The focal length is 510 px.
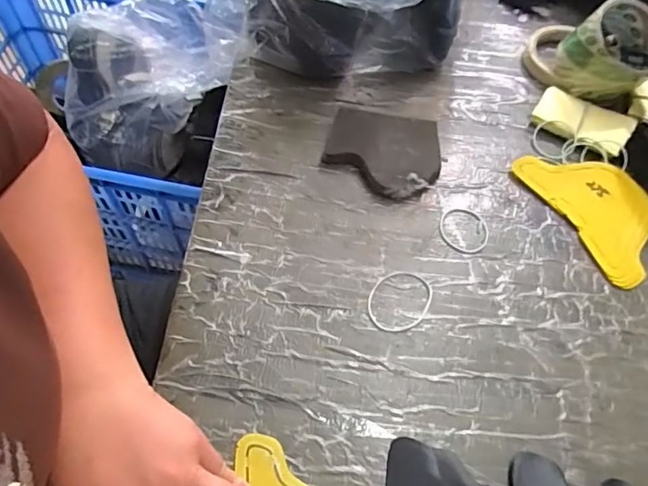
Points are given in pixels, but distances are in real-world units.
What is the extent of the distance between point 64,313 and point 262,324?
0.142 metres

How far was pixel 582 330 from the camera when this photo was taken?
42.1 cm

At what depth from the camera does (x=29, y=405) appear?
0.248 meters

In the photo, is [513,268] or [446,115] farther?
[446,115]

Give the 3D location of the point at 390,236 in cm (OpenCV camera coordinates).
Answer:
(5.9, -0.6, 45.7)

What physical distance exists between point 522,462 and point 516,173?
26.7 centimetres

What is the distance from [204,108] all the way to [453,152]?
54.9 centimetres

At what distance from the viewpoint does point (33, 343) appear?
10.10 inches

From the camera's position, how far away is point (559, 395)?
39.2 centimetres

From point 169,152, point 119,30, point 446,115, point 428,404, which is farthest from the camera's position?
point 169,152

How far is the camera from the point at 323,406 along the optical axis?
0.375 m

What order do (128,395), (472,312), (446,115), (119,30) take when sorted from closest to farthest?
(128,395), (472,312), (446,115), (119,30)

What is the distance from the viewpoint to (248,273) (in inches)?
16.78

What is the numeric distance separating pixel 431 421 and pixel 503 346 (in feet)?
0.286

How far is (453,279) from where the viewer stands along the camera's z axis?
438 mm

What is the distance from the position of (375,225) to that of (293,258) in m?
0.081

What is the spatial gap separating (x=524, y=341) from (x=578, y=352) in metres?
0.043

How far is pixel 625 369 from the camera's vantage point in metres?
0.406

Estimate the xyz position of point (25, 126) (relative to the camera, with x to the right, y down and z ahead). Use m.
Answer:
(-0.197, -0.077, 0.339)

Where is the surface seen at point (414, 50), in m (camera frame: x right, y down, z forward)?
(0.098, -0.209, 0.557)

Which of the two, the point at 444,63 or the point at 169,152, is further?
the point at 169,152

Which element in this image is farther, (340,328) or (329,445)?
(340,328)

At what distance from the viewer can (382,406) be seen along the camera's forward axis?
38.0cm
